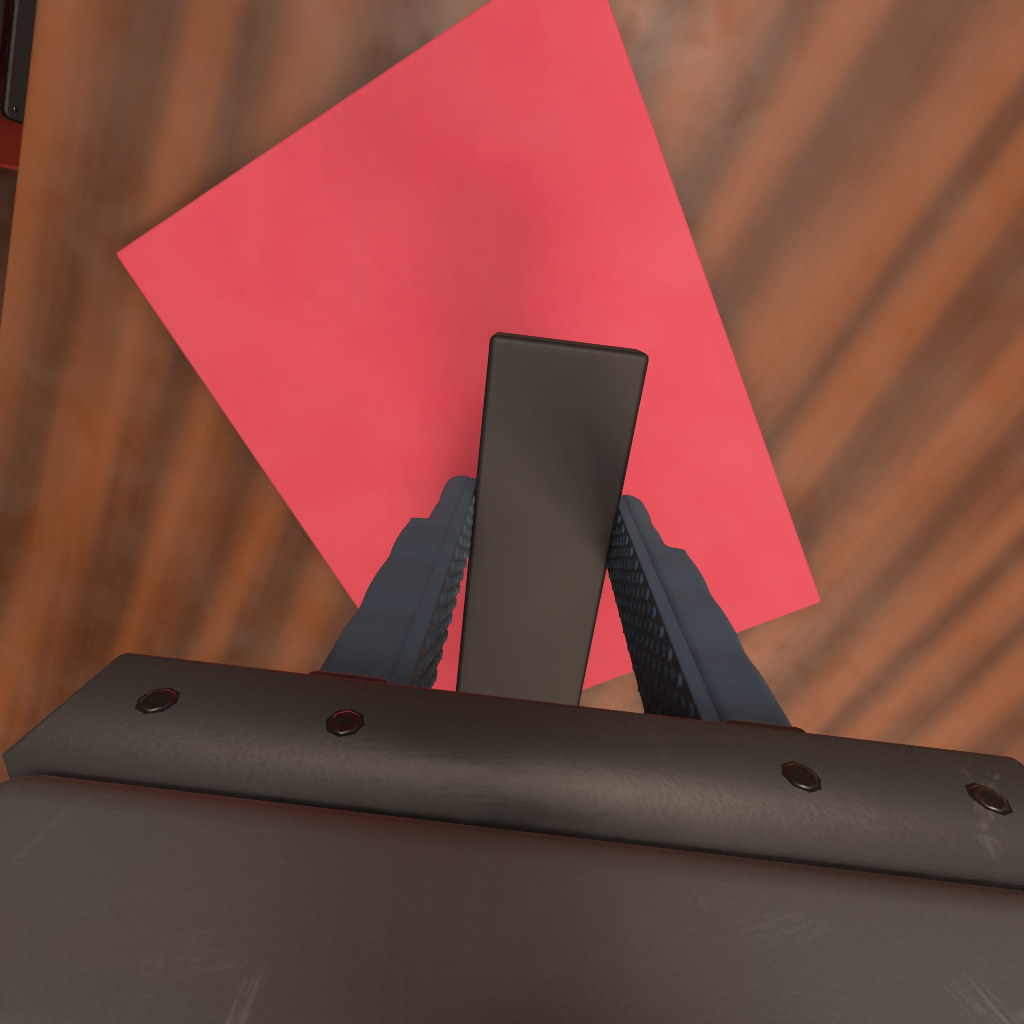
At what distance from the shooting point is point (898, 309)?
0.259 meters

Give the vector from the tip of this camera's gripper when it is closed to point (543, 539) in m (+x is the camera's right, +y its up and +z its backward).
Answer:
(0.000, -0.008, 0.016)

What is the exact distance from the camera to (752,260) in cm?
25.4

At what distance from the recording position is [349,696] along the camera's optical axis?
7.4 cm

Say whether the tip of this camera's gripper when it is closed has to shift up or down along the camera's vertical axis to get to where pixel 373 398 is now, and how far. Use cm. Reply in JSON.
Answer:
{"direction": "up", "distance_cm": 5.8}

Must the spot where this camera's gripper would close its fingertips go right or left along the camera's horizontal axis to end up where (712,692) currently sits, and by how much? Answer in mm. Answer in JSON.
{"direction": "right", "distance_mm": 25}

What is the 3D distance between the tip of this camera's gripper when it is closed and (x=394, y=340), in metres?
0.121

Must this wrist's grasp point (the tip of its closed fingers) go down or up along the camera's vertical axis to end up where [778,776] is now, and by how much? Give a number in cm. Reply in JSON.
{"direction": "down", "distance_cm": 3.2}

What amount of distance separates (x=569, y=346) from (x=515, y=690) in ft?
0.432

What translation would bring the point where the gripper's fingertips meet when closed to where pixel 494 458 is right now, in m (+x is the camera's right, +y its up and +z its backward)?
(-0.017, 0.019, 0.026)

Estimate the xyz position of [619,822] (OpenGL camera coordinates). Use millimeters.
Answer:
(12, -34, -61)

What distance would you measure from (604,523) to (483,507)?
4.2 cm

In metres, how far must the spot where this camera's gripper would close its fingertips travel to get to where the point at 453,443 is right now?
0.091

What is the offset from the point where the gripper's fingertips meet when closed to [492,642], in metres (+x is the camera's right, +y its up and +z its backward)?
(-0.019, -0.049, 0.000)

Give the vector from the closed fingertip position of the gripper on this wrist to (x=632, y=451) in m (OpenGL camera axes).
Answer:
(0.050, 0.032, -0.069)

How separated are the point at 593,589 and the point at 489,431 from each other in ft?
0.225

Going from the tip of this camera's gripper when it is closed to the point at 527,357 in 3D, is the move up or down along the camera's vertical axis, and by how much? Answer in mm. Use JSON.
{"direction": "up", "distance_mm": 49}

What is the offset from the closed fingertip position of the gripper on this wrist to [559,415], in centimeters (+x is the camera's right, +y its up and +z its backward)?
(0.4, 3.2, 3.2)

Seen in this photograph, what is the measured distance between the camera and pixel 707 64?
228 millimetres

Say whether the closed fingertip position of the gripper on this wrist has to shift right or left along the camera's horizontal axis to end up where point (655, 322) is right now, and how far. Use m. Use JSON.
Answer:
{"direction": "right", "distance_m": 0.056}
